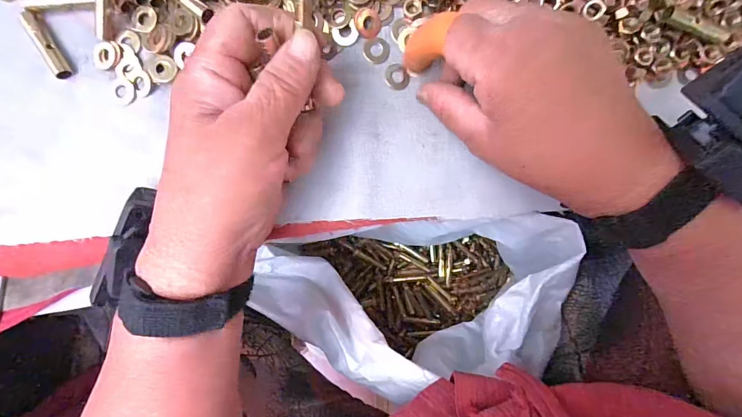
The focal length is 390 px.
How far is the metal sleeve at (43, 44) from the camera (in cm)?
23.9
